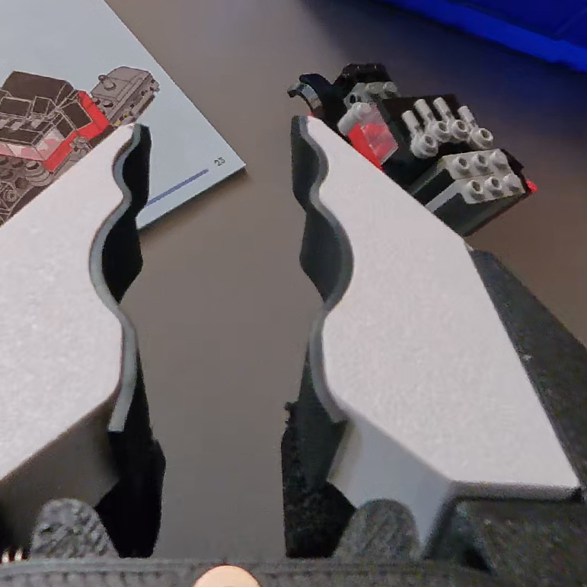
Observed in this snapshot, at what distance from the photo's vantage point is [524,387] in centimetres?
7.9

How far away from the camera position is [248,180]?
205 millimetres

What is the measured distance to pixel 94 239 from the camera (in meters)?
0.09

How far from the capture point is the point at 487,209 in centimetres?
19.2

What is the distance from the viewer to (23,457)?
66 mm

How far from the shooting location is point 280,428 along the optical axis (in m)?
0.18

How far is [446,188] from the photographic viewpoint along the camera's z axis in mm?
182

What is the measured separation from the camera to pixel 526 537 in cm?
6.7

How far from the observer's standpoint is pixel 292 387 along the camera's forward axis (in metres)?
0.18
